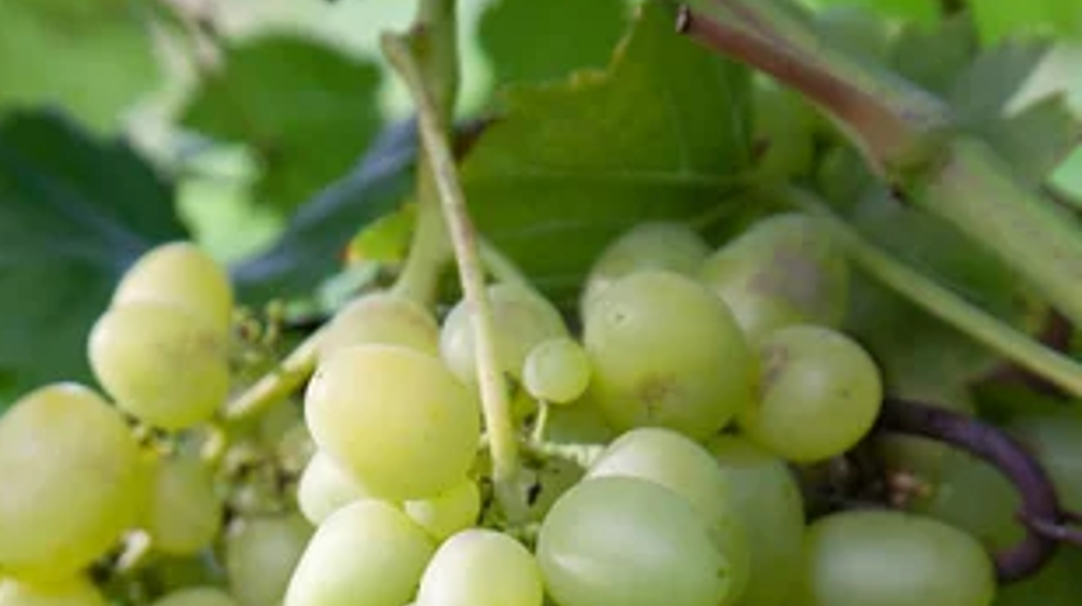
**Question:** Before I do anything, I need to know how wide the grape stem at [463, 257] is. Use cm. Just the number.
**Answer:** 0.3

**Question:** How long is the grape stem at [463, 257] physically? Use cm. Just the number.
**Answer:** 6.0

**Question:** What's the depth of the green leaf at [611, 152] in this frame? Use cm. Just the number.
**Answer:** 53.6

